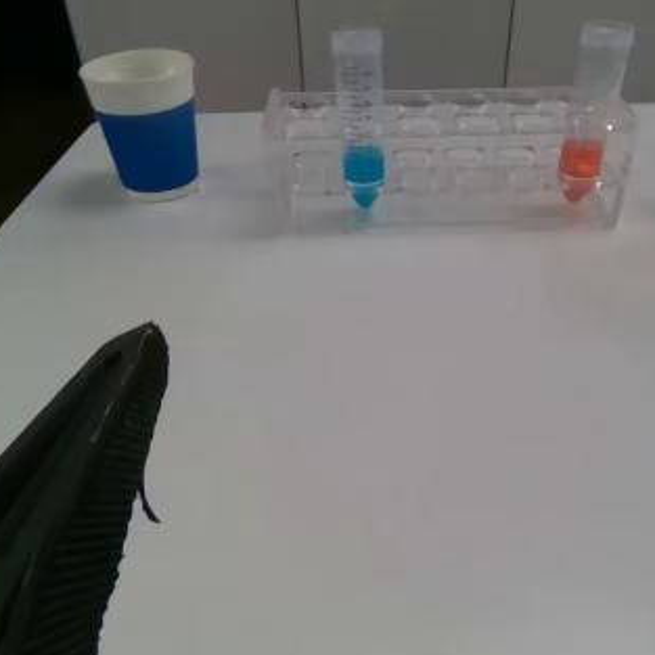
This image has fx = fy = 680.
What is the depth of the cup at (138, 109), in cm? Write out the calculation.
Real span ≈ 10.7 cm
Edge pixels: (136, 50), (142, 199)
Span in pixels = sqrt((142 - 136)^2 + (199 - 50)^2) = 149 px
Distance from the camera = focal length * real span / span in pixels = 680 * 10.7 / 149 = 48.8 cm
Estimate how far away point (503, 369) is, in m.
0.353
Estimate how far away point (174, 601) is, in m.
0.255
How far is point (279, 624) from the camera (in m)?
0.247
